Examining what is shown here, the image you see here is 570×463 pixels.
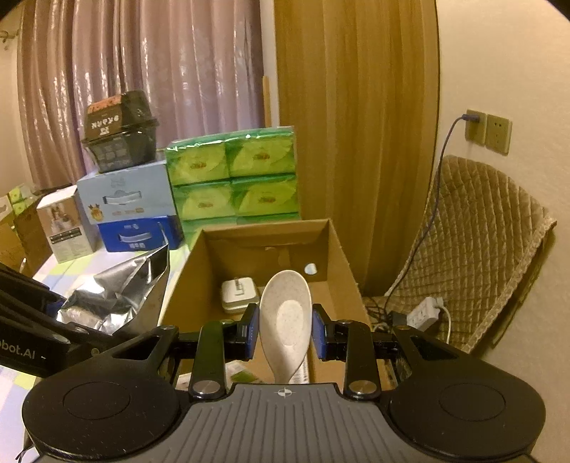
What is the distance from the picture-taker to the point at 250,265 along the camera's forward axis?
46.7 cm

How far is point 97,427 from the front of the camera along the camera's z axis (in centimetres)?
3.3

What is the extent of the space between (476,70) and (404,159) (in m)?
0.39

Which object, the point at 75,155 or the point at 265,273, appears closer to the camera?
the point at 265,273

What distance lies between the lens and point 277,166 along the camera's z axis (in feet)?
1.66

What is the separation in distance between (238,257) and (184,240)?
0.880 feet

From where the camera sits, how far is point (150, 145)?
20.88 inches

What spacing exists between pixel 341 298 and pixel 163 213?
44.2cm

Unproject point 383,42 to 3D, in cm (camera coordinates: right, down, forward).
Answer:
(28.2, -58.0, 55.2)

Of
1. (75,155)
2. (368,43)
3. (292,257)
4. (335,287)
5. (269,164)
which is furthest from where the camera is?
(75,155)

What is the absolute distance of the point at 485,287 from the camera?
0.48 meters

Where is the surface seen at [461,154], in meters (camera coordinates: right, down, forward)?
(0.518, -0.270, 0.619)

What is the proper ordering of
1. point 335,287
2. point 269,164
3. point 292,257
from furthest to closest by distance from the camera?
point 269,164
point 292,257
point 335,287

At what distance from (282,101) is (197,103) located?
943mm

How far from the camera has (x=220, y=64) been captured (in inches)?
47.07

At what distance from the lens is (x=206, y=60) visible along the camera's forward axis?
118.4cm

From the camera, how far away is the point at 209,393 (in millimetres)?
52

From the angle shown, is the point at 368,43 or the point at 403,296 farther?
the point at 403,296

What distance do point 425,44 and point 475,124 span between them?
0.990ft

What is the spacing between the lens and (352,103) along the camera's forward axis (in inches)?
25.67

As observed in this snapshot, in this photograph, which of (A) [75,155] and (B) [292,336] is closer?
(B) [292,336]

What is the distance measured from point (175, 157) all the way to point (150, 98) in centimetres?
115.9

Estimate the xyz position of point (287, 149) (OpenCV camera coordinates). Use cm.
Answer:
(0.7, -18.6, 48.9)
